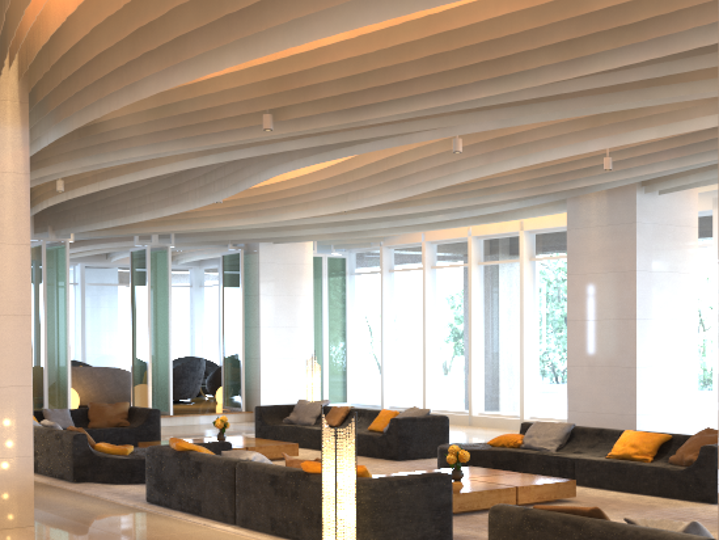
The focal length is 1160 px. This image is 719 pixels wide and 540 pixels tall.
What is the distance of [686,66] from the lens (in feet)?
26.8

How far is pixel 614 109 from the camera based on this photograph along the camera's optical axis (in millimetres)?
9586

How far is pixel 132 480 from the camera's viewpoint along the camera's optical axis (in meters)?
13.0

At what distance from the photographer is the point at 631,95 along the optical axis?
9.23 meters

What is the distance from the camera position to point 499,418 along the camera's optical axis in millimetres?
20630

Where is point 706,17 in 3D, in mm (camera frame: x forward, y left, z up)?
(7272, -2145, 1550)

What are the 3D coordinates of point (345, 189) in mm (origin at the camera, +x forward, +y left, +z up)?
(16336, 197, 1110)

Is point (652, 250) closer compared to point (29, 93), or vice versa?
point (29, 93)

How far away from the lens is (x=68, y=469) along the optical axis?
521 inches

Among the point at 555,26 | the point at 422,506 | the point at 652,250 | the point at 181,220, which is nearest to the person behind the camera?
the point at 555,26

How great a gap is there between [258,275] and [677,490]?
12736 mm

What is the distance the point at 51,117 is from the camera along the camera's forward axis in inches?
423

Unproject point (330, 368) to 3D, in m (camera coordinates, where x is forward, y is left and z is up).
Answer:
(24.28, 0.60, -2.08)

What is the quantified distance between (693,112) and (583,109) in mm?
1249

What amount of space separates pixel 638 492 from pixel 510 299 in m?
9.19

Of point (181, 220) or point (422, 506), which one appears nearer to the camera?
point (422, 506)

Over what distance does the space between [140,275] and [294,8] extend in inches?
614

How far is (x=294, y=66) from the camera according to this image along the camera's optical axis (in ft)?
31.8

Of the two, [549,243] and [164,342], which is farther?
[164,342]

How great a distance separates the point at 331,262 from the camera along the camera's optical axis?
24431mm

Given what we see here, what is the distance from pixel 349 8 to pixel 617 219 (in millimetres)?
8945

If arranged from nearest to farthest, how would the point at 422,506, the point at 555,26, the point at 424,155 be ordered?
the point at 555,26 < the point at 422,506 < the point at 424,155

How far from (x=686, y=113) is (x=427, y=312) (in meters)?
12.4
